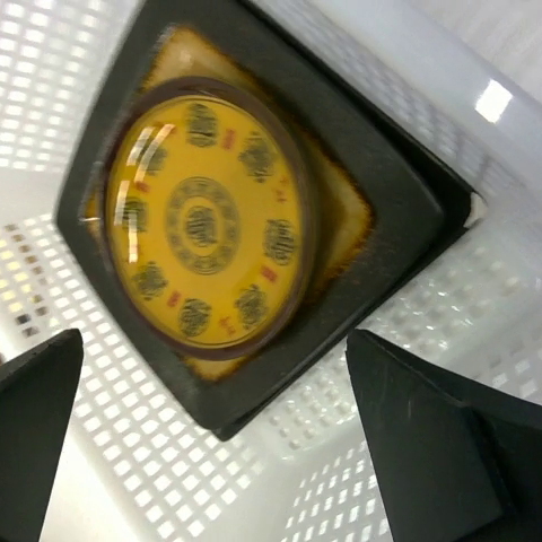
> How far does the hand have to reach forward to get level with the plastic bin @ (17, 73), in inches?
In the gripper's forward direction, the gap from the tips to the plastic bin @ (17, 73) measures 7.8 inches.
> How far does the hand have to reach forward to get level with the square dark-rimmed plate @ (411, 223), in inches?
In the gripper's forward direction, the gap from the tips to the square dark-rimmed plate @ (411, 223) measures 2.1 inches.
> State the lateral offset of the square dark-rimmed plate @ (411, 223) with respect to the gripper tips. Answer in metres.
The side-to-side move that centers the gripper on the square dark-rimmed plate @ (411, 223) is 0.081 metres right.
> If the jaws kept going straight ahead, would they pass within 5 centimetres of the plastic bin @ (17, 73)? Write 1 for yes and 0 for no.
0
